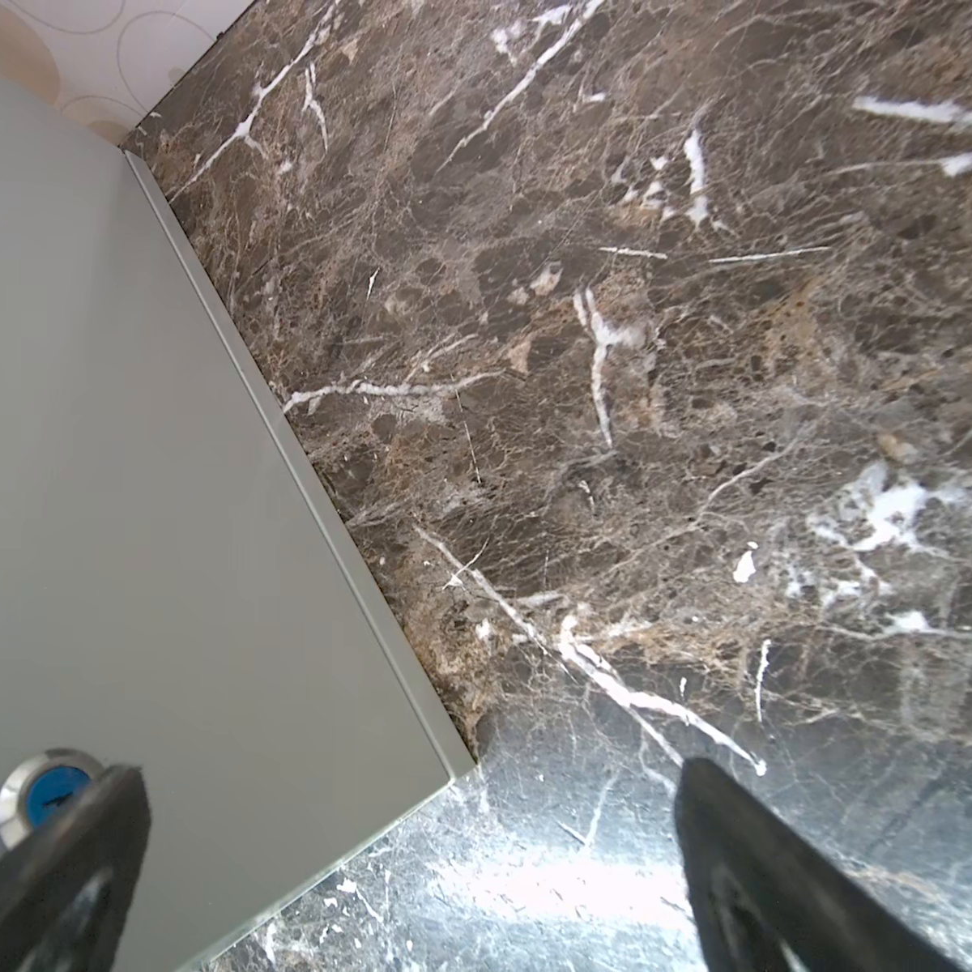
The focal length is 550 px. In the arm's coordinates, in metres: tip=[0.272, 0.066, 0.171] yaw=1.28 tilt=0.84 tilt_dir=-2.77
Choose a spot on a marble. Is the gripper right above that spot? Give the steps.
Marble: at (704, 301)
Where the gripper would land: (624, 666)
Error right in the picture: about 0.041 m
Error up in the picture: about 0.139 m
Picture right, in the arm's axes = (cos(yaw), sin(yaw)) = (cos(1.28), sin(1.28)) = (0.287, 0.958)
Picture up, in the arm's axes = (-sin(yaw), cos(yaw)) = (-0.958, 0.287)
Move = error right * picture right + error up * picture up = 0.041 * (0.287, 0.958) + 0.139 * (-0.958, 0.287) = (-0.121, 0.079) m
New position = tip + move = (0.272, 0.066) + (-0.121, 0.079) = (0.151, 0.145) m
Length of the move = sqrt((-0.121)^2 + 0.079^2) = 0.145 m
Lined up (within 0.02 m)? 0.145 >= 0.02, so no
